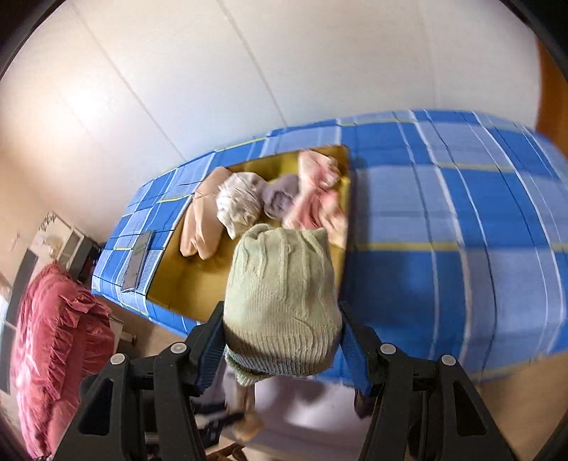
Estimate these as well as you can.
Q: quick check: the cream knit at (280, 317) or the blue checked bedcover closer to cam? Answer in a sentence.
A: Of the blue checked bedcover and the cream knit at (280, 317), the one nearer the lens is the cream knit.
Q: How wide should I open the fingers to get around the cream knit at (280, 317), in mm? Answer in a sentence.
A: The width across the cream knit at (280, 317) works out to 53 mm.
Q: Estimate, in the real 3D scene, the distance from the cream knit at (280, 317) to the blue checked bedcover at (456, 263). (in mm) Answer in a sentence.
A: The straight-line distance between the cream knit at (280, 317) and the blue checked bedcover at (456, 263) is 223 mm.
